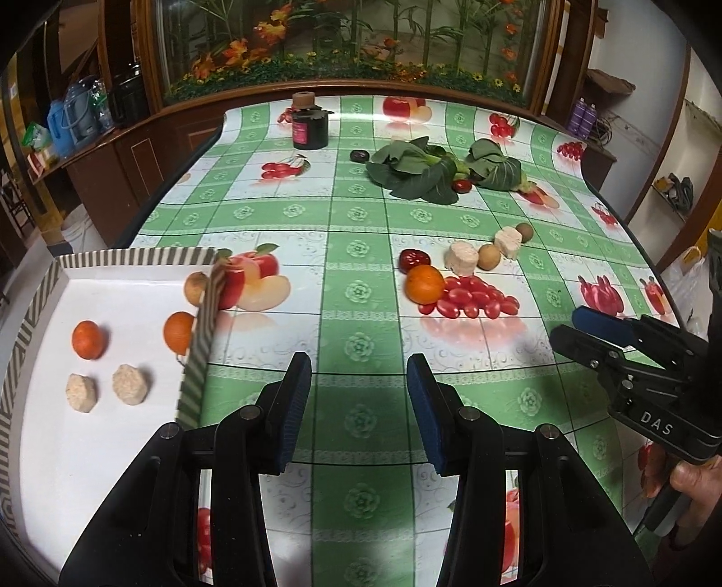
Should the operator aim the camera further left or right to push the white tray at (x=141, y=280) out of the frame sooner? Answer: right
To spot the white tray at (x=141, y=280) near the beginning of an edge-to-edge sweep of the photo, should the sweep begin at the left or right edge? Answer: left
